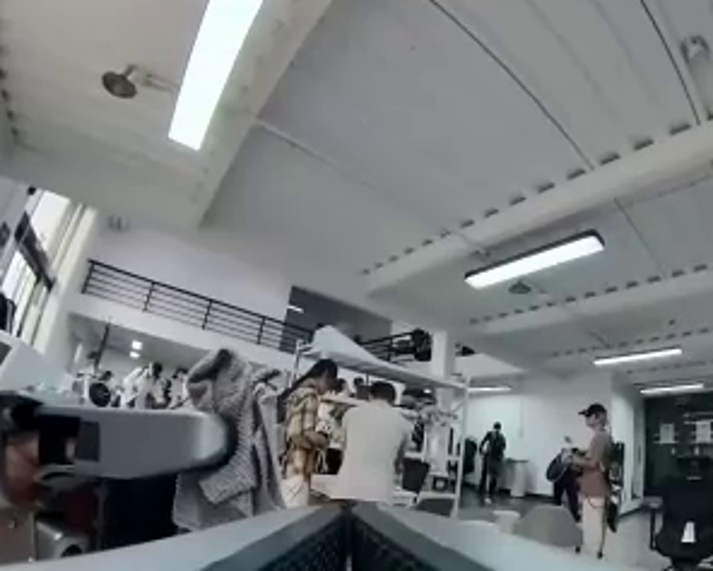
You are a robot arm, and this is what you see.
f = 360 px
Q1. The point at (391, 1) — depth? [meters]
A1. Approx. 1.51 m

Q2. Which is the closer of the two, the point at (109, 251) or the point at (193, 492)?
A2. The point at (193, 492)

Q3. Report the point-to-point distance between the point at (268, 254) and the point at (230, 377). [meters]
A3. Approx. 3.83 m

